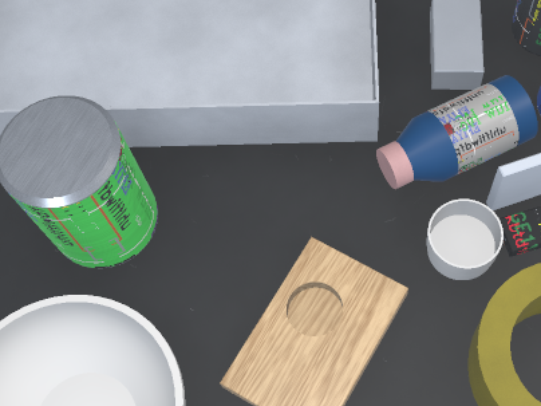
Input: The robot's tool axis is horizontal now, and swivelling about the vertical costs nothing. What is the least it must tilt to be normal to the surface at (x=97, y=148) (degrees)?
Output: 90 deg
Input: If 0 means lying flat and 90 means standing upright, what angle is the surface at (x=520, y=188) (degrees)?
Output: 90 deg
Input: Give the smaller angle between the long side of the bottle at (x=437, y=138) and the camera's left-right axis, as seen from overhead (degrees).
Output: 25 deg
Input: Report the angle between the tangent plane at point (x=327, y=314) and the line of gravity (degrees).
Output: 90 deg
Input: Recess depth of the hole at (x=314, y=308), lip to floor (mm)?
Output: 12 millimetres
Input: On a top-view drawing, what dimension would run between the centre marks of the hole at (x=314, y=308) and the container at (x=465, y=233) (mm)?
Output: 109 millimetres
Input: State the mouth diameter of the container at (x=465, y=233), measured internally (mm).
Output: 46 millimetres
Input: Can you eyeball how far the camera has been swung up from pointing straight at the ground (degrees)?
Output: 25 deg
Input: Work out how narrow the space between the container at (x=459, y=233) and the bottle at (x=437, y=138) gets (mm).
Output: 19 millimetres
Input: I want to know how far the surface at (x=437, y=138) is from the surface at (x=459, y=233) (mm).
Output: 67 millimetres
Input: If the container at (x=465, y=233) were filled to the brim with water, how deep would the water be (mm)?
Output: 21 millimetres
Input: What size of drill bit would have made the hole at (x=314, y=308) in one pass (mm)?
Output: 37 millimetres
